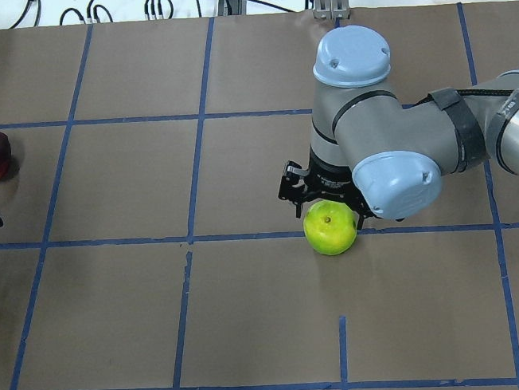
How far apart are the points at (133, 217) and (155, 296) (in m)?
0.146
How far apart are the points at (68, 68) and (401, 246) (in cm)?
71.8
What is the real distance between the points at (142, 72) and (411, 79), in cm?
49.9
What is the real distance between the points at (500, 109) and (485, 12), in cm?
63.5
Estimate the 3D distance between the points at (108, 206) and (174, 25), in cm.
40.3
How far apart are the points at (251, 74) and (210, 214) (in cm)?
29.5
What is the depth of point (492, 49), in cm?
102.1
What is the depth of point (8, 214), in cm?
93.4
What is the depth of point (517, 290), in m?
0.831
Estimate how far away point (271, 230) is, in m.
0.896
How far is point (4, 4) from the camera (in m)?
1.250
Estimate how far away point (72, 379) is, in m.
0.808
